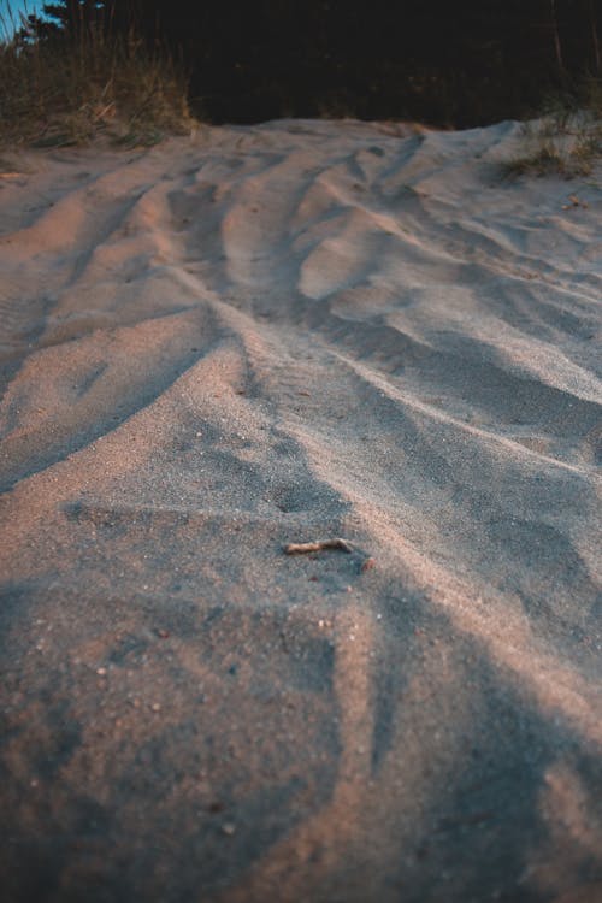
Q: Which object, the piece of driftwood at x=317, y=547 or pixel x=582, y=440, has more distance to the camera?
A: Pixel x=582, y=440.
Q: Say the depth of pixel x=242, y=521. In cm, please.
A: Depth: 106.0 centimetres.
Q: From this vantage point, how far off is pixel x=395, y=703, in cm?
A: It's about 85.0 centimetres away.
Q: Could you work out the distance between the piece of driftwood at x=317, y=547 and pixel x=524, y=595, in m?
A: Just about 0.210 metres.
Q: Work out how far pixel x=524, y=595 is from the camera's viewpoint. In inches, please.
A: Pixel x=524, y=595 sits about 38.6 inches away.
